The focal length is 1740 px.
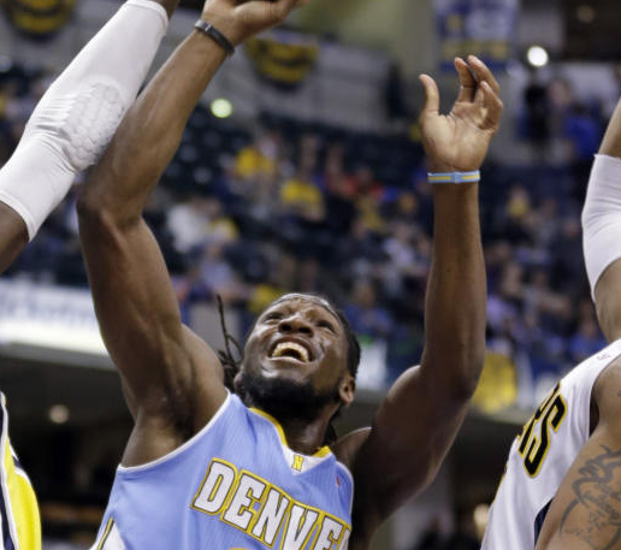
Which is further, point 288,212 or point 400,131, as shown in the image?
point 400,131

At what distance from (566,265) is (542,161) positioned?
10.4 ft

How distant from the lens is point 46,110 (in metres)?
3.80

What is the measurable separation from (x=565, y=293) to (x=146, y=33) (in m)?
16.9

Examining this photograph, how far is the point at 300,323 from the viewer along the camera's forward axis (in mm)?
4427

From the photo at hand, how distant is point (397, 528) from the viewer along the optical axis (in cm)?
2001

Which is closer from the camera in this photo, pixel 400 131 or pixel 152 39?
pixel 152 39

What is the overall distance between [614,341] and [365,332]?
13.3m

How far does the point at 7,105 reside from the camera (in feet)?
60.4

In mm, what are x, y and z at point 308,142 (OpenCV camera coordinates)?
(-25, -1637, 21590)

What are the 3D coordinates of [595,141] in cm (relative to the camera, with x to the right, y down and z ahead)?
(379, -178, 2353)

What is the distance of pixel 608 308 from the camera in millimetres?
4764

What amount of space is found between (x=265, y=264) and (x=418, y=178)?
453 centimetres

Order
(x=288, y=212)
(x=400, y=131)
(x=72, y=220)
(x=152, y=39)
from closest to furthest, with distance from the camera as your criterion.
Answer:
(x=152, y=39)
(x=72, y=220)
(x=288, y=212)
(x=400, y=131)

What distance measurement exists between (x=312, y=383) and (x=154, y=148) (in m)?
0.74

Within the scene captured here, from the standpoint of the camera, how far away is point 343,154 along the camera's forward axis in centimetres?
2235

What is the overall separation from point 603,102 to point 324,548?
836 inches

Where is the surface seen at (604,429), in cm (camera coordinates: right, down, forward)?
(63, 33, 374)

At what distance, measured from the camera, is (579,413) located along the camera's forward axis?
13.0 feet

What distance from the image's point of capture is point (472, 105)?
14.0ft

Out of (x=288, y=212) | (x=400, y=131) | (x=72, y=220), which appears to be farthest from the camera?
(x=400, y=131)

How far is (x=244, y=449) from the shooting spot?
411 centimetres
